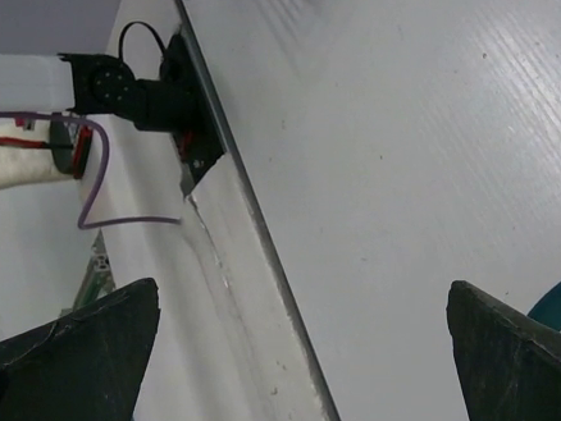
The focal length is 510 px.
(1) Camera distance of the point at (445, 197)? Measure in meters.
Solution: around 0.335 meters
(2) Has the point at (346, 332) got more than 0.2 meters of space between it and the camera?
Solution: yes
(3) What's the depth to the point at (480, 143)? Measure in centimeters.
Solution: around 31.1 centimeters
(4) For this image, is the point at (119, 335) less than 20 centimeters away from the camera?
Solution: yes
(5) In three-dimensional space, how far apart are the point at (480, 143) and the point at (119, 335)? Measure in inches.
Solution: around 10.3 inches
